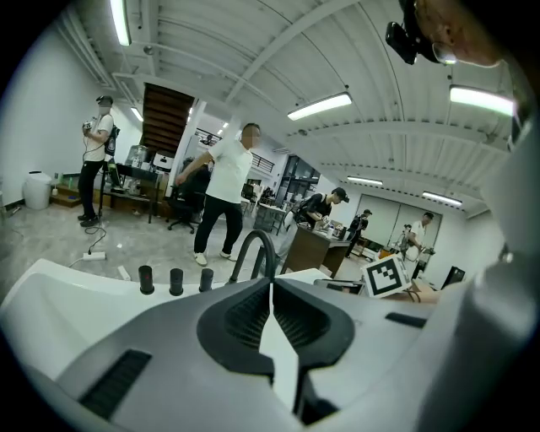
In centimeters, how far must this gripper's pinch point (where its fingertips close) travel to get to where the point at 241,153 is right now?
137.6

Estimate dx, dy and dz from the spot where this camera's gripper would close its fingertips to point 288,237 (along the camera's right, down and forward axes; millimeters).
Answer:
(280, 265, 1703)

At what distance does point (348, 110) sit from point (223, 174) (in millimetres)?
2389

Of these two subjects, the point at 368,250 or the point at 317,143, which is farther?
the point at 368,250

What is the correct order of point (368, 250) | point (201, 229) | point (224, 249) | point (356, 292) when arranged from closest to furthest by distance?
point (356, 292) < point (201, 229) < point (224, 249) < point (368, 250)

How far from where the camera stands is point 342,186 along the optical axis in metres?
4.948

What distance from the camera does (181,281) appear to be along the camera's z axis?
341 millimetres

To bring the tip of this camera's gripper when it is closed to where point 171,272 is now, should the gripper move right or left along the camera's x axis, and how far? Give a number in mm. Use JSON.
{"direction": "left", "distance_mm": 317}

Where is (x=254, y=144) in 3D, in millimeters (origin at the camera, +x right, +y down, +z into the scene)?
(-159, -769, 1276)

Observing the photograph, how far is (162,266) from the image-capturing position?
107.8cm

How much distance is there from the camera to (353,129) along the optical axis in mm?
1905

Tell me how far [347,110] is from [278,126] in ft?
6.091

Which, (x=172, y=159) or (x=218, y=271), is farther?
(x=172, y=159)

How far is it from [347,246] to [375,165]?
298.8cm

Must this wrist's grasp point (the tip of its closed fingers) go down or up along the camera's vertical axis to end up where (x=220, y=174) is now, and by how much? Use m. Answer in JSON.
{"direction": "up", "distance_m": 0.476}

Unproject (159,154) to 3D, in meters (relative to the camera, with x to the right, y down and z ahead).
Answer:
(-2.767, -1.533, 2.444)

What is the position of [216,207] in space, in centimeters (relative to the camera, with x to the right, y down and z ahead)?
(-55.9, -9.0, 129.9)

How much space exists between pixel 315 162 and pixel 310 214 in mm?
3494

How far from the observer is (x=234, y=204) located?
1.420 meters

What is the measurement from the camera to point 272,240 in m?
3.322

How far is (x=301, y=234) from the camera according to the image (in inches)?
60.11

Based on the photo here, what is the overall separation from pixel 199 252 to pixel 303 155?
13.262 ft

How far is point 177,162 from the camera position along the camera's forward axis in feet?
7.614

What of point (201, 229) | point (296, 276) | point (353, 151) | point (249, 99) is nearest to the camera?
point (296, 276)

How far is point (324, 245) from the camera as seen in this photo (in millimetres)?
1295

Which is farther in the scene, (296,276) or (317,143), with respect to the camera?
(317,143)

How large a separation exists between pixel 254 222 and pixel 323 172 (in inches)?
126.50
